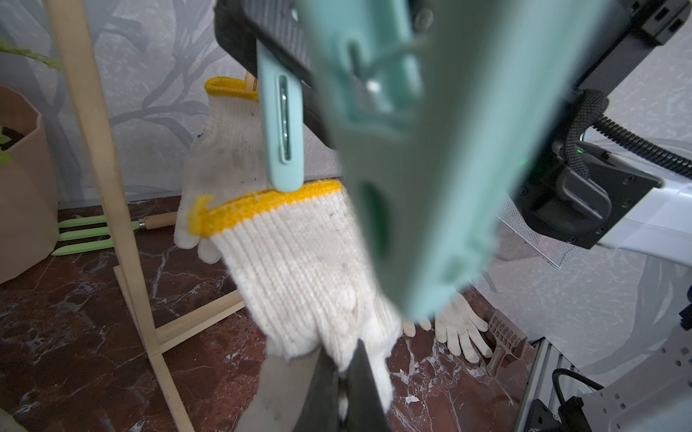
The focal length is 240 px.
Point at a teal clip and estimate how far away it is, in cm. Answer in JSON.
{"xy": [279, 84], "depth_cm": 8.1}
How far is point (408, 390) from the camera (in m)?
0.423
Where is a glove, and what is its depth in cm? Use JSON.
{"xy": [457, 321], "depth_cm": 57.3}
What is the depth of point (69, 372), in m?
0.283
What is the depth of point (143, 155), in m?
0.468
